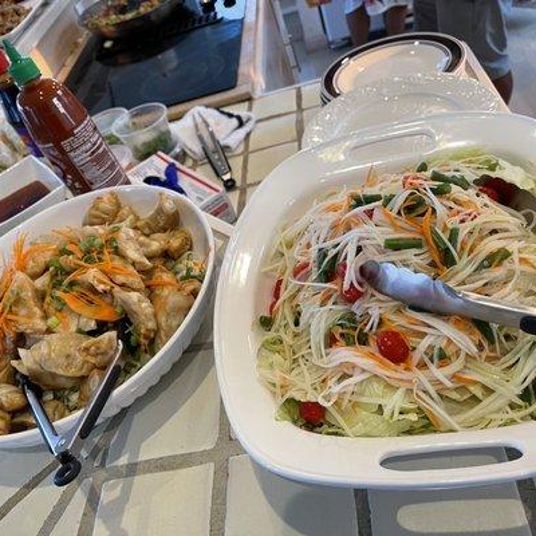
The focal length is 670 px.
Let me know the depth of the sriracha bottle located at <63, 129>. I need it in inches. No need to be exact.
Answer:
Somewhere near 32 in.
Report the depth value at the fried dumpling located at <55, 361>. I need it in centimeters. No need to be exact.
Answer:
Roughly 65 cm.
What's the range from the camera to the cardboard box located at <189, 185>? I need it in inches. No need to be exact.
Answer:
37 in, roughly.
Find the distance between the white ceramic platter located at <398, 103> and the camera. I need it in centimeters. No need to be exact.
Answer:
The white ceramic platter located at <398, 103> sits about 88 cm away.
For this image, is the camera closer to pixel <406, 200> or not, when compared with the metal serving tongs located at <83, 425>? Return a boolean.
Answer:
false
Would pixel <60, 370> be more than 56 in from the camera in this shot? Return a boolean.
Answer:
false
